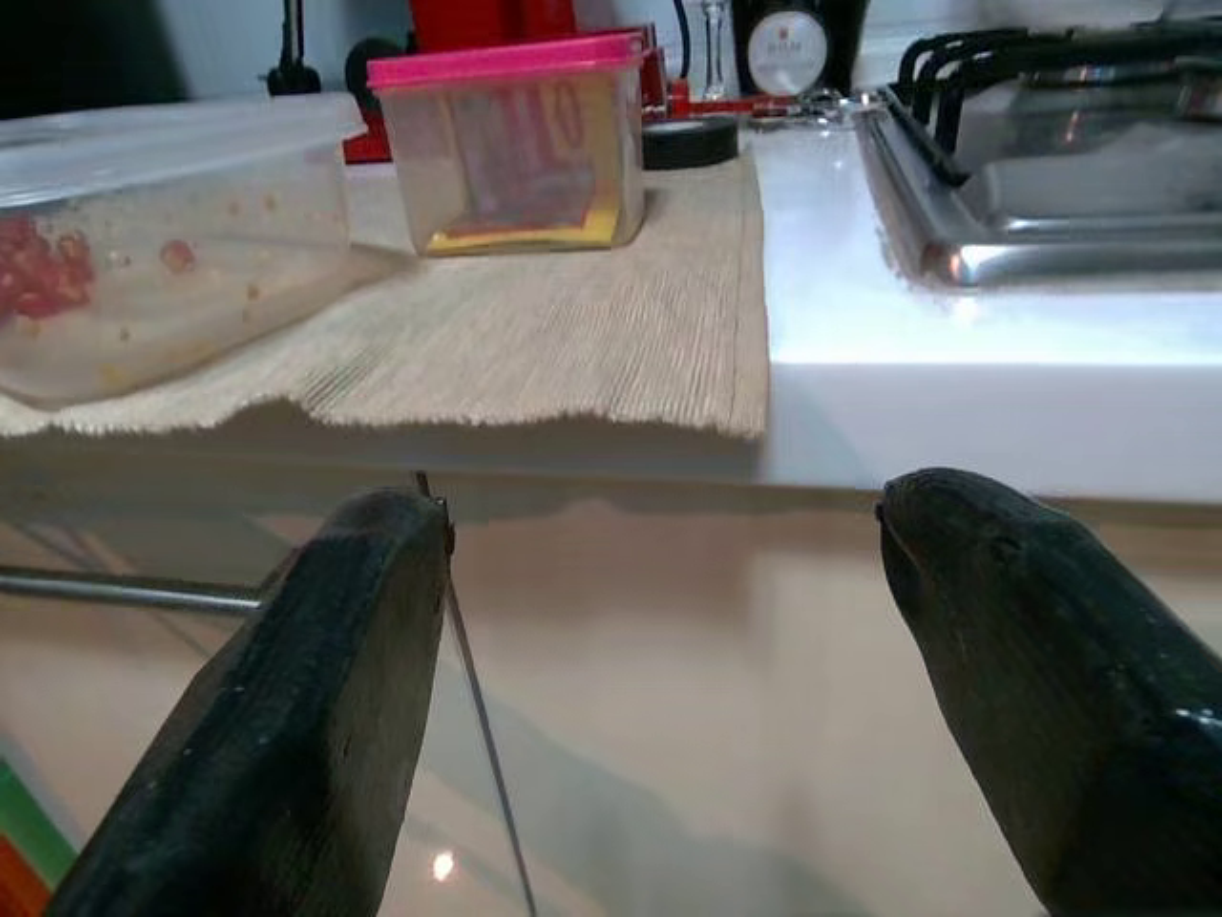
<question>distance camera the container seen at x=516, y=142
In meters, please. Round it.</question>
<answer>0.28 m</answer>
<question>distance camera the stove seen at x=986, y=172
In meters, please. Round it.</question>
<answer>0.25 m</answer>
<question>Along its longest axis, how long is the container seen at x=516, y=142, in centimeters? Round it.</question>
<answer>9 cm</answer>
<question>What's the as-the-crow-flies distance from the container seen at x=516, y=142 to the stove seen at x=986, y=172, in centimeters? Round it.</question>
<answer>16 cm</answer>
